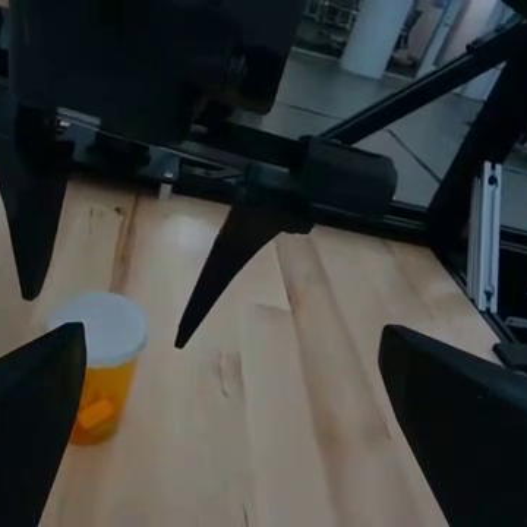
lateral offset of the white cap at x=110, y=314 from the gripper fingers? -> Left: 5.2 centimetres
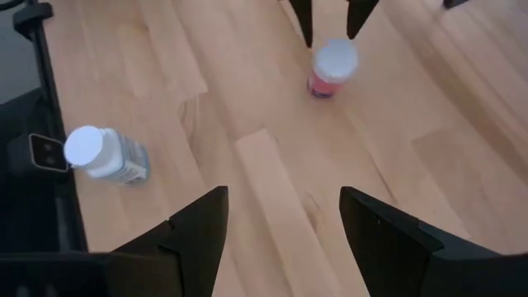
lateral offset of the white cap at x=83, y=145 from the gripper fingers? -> Left: 17.4 centimetres
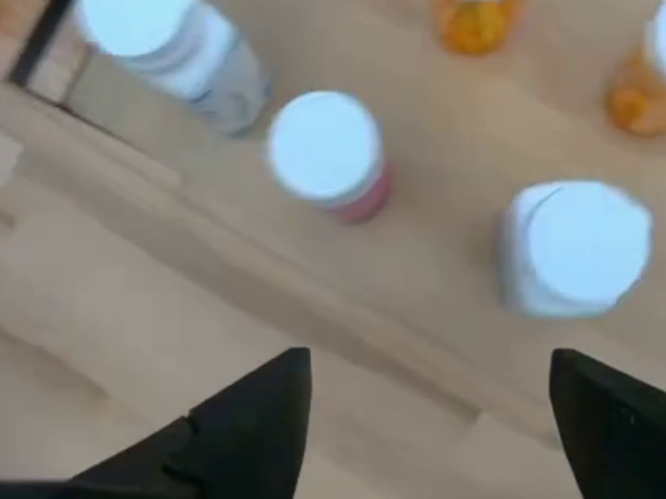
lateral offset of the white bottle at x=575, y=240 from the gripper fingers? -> Right: 5.1 centimetres
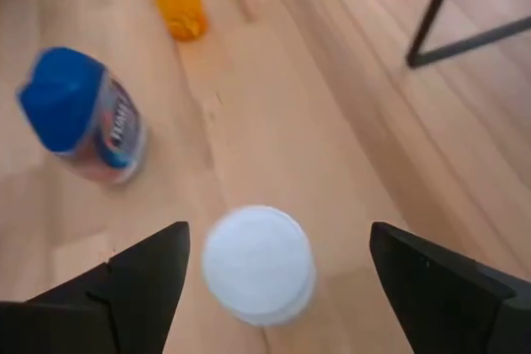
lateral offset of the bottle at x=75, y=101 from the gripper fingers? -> Left: 11.4 centimetres
